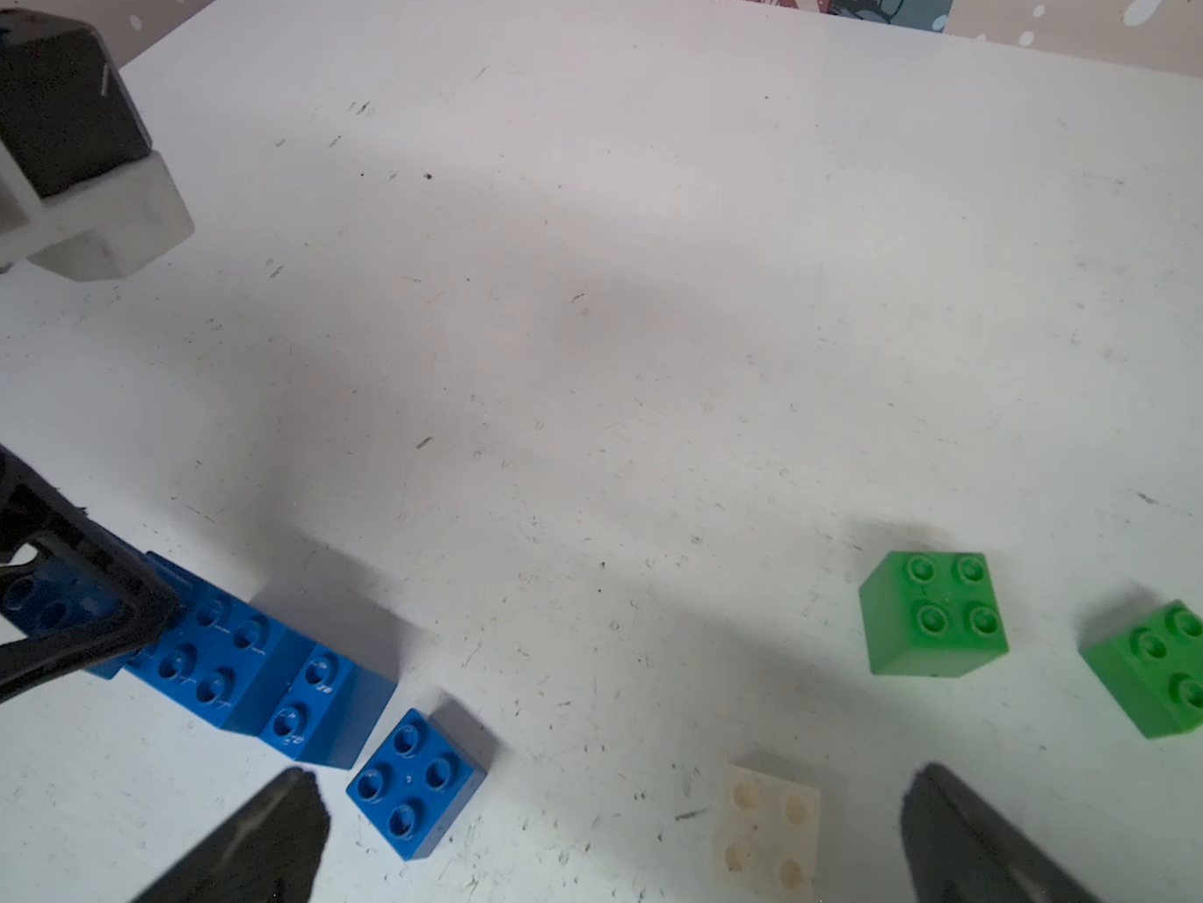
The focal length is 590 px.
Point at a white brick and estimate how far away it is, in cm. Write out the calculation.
Pixel: (771, 827)
Edge pixels: (716, 821), (818, 842)
Span in the image = √((818 - 716)² + (842 - 821)²) = 104 px
True span ≈ 3.1 cm
Depth = focal length · true span / span in the image = 590 · 3.1 / 104 = 17.6 cm
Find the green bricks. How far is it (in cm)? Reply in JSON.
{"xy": [934, 613], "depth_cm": 19.5}
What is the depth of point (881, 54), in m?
0.42
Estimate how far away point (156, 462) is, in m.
0.29
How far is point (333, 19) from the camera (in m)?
0.50
